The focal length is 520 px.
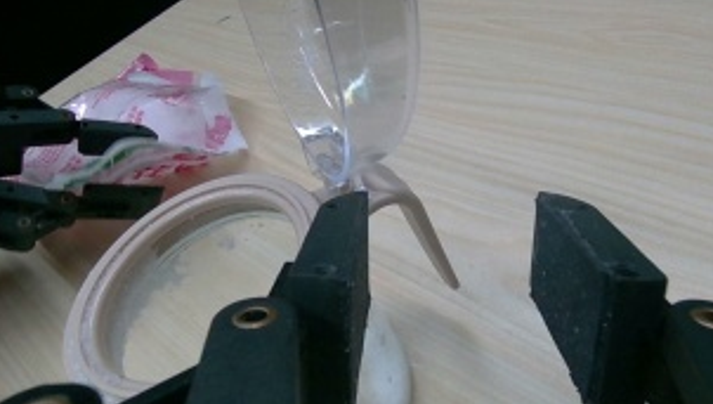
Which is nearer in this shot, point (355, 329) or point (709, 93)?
point (355, 329)

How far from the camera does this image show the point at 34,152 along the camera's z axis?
327 mm

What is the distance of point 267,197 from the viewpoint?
0.162 metres

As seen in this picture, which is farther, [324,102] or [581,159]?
[581,159]

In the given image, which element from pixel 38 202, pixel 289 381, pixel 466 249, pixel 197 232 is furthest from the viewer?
pixel 38 202

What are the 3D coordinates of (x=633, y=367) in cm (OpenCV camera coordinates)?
(4.0, 2.4, 7.1)

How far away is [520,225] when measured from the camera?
23.4cm

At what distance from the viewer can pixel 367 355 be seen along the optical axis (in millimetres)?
212

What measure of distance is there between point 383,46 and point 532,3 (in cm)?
30.5

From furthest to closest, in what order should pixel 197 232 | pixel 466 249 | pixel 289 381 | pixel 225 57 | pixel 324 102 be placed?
pixel 225 57, pixel 466 249, pixel 197 232, pixel 324 102, pixel 289 381

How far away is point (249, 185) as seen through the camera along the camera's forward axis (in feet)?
0.547

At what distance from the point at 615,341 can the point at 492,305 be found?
145mm

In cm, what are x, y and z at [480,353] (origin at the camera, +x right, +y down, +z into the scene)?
(4.9, 6.0, 20.0)

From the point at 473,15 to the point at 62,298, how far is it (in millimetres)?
327

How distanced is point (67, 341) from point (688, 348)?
0.149 m

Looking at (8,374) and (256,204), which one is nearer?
(256,204)

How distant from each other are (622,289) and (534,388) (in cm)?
13.2

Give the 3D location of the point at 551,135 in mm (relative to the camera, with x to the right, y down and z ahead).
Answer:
(104, -35, 266)

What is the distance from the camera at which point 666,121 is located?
245 mm

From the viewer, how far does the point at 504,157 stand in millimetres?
268

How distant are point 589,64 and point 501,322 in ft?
0.584

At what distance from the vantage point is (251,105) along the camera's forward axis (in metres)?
0.388

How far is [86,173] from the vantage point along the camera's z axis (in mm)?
299
